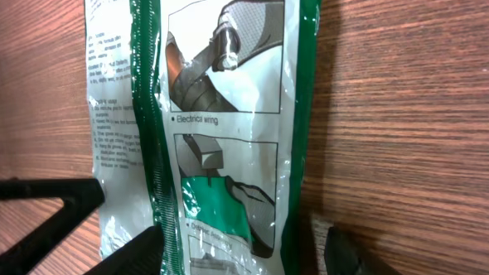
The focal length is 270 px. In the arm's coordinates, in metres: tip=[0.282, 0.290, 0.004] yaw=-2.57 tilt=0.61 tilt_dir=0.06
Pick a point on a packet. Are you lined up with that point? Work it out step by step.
Packet: pixel (200, 58)
Where the gripper would land if it went straight down: (244, 239)
Error right in the image ≈ -0.015 m
Error up in the image ≈ 0.062 m
Image right, in the arm's axes = (cos(yaw), sin(yaw)) = (cos(-2.57), sin(-2.57)) = (-0.841, -0.541)
Image up, in the arm's axes = (-sin(yaw), cos(yaw)) = (0.541, -0.841)
Move = error right × image right + error up × image up = -0.015 × (-0.841, -0.541) + 0.062 × (0.541, -0.841) = (0.046, -0.044) m
Target = tip + move = (0.282, 0.290) + (0.046, -0.044) = (0.328, 0.246) m
Length of the move = √(0.046² + (-0.044)²) = 0.064 m
Lined up (within 0.02 m)? 0.064 ≥ 0.02, so no
